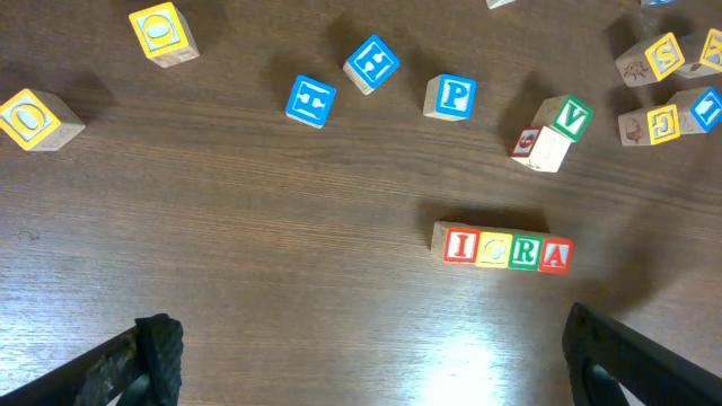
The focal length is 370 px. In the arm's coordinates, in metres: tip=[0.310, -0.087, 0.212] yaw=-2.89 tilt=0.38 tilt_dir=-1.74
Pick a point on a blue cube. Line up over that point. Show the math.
Blue cube: at (311, 95)
Going straight down, the gripper lands at: (317, 215)
Offset right in the picture ≈ -0.007 m
Offset up in the picture ≈ 0.095 m
Picture right, in the arm's axes = (cos(yaw), sin(yaw)) = (cos(-2.89), sin(-2.89)) = (-0.969, -0.249)
Picture up, in the arm's axes = (-sin(yaw), cos(yaw)) = (0.249, -0.969)
Move = offset right × picture right + offset up × picture up = -0.007 × (-0.969, -0.249) + 0.095 × (0.249, -0.969) = (0.030, -0.090) m
Target = tip + move = (0.310, -0.087) + (0.030, -0.090) = (0.340, -0.177) m
Length of the move = √(0.030² + (-0.090)²) = 0.095 m
Lined up already (within 0.02 m)? 0.095 ≥ 0.02, so no
